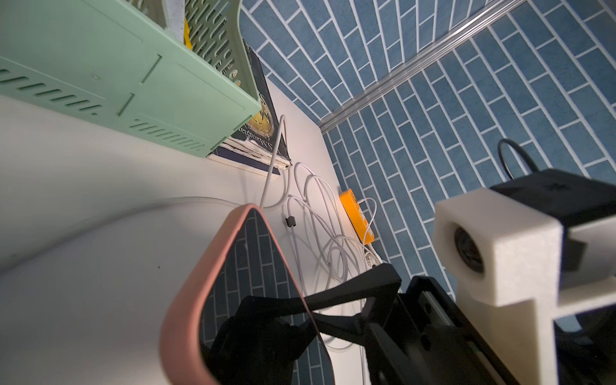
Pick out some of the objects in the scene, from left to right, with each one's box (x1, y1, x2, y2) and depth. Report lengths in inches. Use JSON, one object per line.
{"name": "green plastic basket", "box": [0, 0, 261, 157], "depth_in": 4.7}
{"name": "black book", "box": [218, 41, 291, 169], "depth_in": 10.7}
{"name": "white cable", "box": [283, 162, 382, 352], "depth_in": 17.6}
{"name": "orange box", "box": [339, 189, 374, 245], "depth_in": 23.2}

